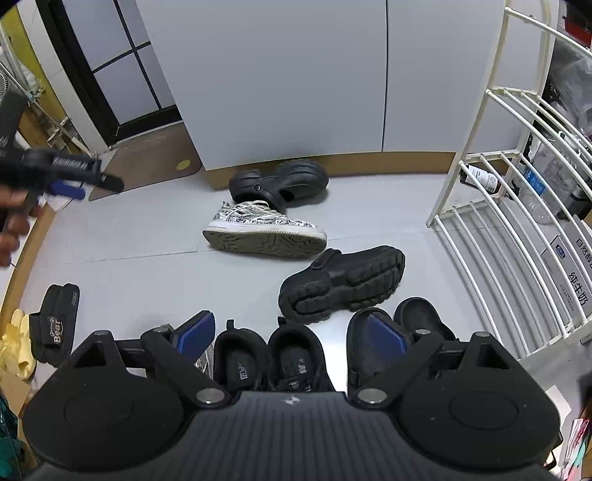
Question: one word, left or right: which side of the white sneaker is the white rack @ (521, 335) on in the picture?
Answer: Right

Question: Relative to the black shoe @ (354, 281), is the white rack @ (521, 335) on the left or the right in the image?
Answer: Right

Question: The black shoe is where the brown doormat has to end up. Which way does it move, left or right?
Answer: Right

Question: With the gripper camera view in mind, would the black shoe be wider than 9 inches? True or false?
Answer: False

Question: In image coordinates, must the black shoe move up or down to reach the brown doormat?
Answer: Up

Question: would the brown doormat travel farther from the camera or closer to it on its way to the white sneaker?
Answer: Closer

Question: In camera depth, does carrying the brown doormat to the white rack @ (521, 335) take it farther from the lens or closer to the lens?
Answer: Closer

